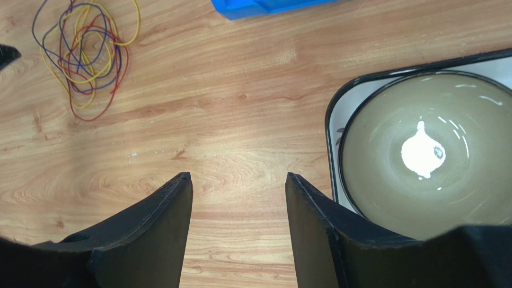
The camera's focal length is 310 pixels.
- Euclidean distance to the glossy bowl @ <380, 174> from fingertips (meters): 0.175
